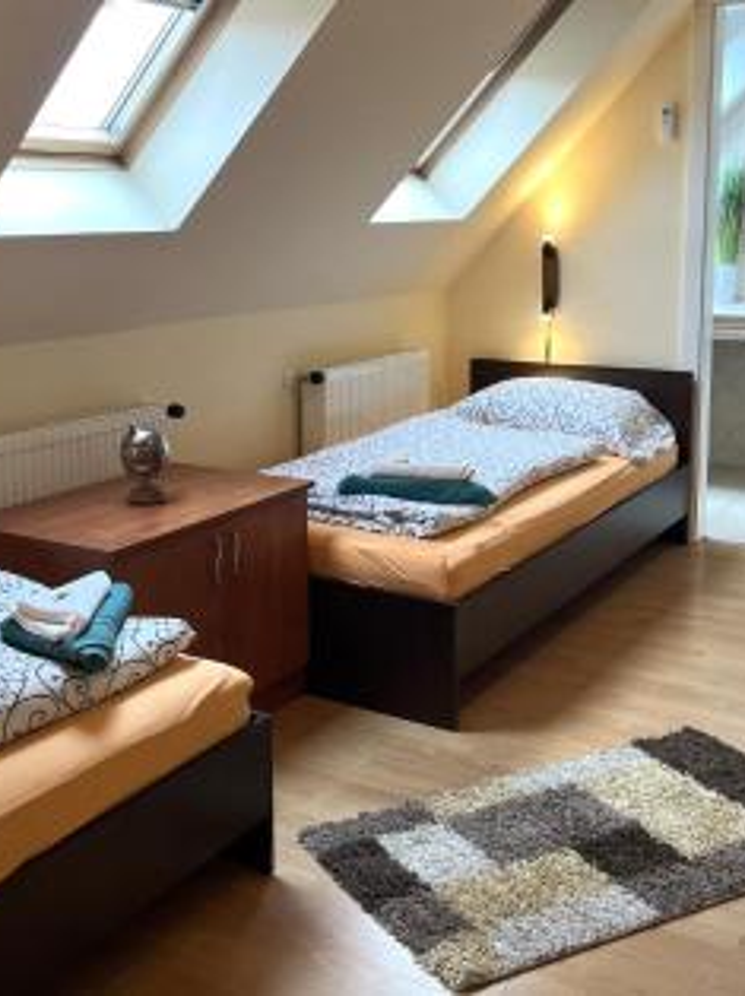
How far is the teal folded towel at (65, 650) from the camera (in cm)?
233.8
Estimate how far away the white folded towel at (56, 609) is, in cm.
241.0
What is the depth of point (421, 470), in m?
3.738
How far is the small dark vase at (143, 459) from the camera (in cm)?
325.2
